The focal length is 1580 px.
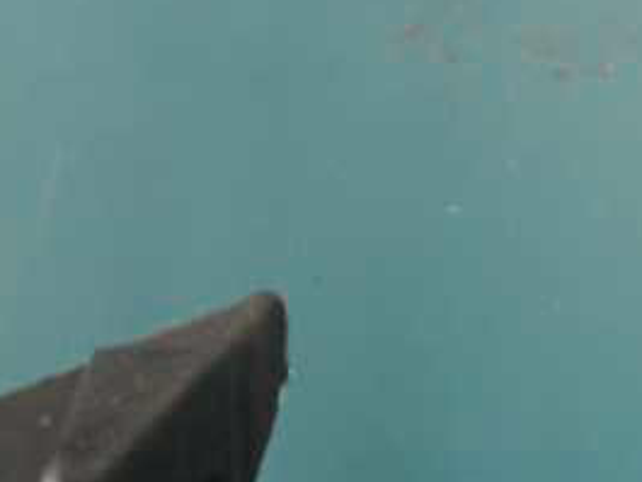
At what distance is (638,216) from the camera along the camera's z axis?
32.6cm

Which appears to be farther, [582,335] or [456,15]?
[456,15]

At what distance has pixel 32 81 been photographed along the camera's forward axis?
34.9cm

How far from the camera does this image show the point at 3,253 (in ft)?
1.051

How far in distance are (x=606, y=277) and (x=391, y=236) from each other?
45 millimetres

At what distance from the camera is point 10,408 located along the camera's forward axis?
11.5 centimetres

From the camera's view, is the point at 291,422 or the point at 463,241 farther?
the point at 463,241

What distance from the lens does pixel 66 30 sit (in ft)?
1.180

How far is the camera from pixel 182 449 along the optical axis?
0.389ft

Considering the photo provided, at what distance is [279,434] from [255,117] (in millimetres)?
80

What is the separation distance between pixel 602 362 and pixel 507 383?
0.064ft

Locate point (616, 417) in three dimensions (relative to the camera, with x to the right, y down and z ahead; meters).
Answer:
(0.056, 0.034, 0.295)

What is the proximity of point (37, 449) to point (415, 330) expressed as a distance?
8.11 inches

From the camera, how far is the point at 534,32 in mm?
360

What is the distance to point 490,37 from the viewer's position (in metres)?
0.358

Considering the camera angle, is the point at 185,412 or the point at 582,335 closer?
the point at 185,412

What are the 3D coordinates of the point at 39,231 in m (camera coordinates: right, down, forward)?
(-0.056, -0.002, 0.324)

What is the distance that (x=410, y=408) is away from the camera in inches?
11.70

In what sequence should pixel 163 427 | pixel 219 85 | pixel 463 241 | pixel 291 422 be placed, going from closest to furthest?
pixel 163 427 → pixel 291 422 → pixel 463 241 → pixel 219 85

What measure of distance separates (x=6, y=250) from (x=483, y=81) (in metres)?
0.109

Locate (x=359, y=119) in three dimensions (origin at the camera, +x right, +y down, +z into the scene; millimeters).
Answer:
(8, -26, 343)

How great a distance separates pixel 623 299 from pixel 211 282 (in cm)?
8.2

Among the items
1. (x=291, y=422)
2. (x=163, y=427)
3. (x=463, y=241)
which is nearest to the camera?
(x=163, y=427)
